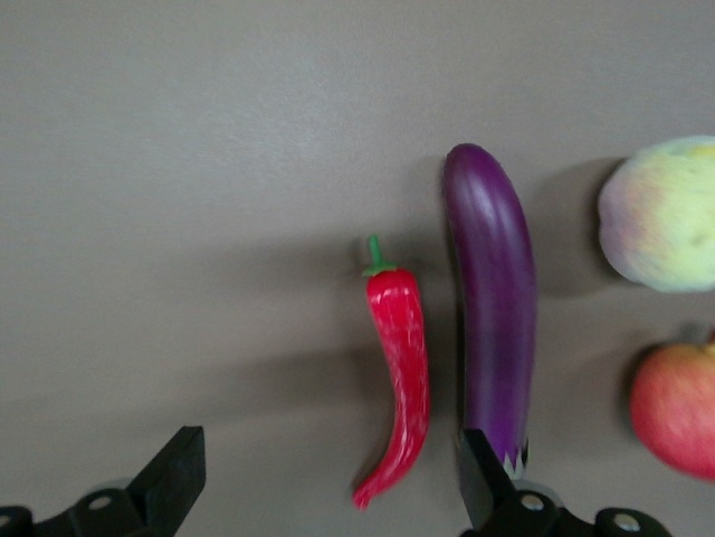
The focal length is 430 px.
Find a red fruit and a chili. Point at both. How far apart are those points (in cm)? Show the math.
Red fruit: pixel (676, 408), depth ≈ 24.0 cm
Chili: pixel (400, 380), depth ≈ 24.8 cm
Offset across the image ≈ 15.5 cm
Depth offset = 24.8 - 24.0 = 0.8 cm
Total distance = sqrt(offset across the image^2 + depth offset^2) = sqrt(15.5^2 + 0.8^2) = 15.5 cm
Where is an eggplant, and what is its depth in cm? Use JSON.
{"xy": [492, 324], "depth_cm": 23.4}
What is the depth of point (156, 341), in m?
0.25
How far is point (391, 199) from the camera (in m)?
0.25
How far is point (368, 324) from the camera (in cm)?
26.3
